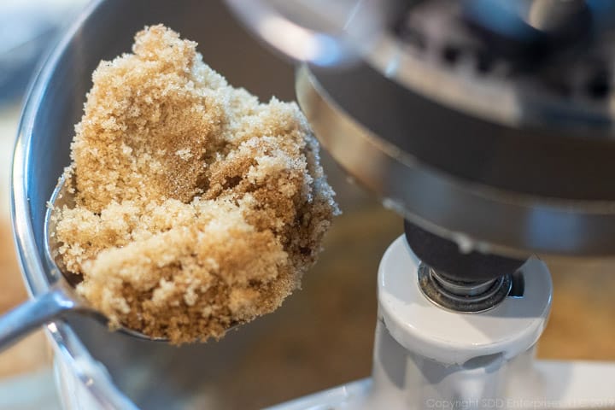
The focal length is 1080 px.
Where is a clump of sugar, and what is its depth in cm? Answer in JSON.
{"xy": [189, 195], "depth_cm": 23.2}
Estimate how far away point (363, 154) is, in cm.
18.2
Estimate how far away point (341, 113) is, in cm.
18.3
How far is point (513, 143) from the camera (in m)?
0.173
